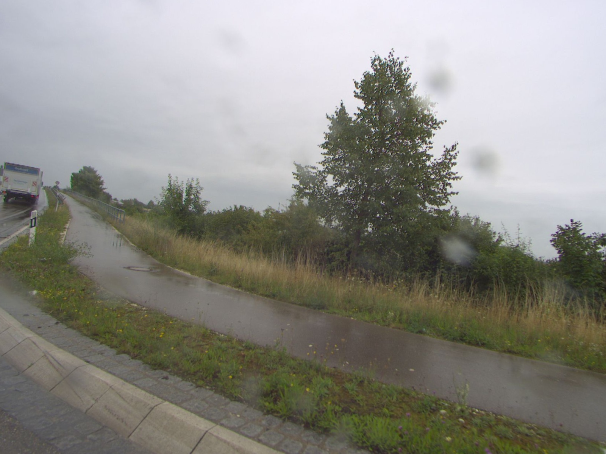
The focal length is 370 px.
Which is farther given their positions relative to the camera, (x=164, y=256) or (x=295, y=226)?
(x=295, y=226)

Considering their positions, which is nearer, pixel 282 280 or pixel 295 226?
pixel 282 280

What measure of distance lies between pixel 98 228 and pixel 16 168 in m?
19.8

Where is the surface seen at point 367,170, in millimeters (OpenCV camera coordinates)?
(1606, -1371, 9297)

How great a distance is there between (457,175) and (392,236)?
2.62 meters

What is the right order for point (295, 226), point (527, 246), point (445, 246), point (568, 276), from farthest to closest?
point (295, 226) > point (445, 246) > point (527, 246) > point (568, 276)

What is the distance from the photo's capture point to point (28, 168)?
3549 cm

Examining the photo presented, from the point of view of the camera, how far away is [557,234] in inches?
428

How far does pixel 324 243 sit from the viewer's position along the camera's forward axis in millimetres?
14206

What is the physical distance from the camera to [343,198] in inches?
474

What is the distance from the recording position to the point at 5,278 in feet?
21.4

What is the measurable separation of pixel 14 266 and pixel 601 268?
43.5 ft

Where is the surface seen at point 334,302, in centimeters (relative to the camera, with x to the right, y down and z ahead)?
(62, 141, 715)

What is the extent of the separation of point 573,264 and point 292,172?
8.17m

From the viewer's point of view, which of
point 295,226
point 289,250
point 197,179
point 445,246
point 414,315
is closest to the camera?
point 414,315

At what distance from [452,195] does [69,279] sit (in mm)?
9274

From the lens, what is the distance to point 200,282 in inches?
320

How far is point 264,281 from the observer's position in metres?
8.72

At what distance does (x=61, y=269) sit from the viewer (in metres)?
7.23

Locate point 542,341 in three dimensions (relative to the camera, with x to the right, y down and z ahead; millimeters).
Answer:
(3860, 1775, 5793)

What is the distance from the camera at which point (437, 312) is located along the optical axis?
21.8 ft

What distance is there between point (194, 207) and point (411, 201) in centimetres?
1637
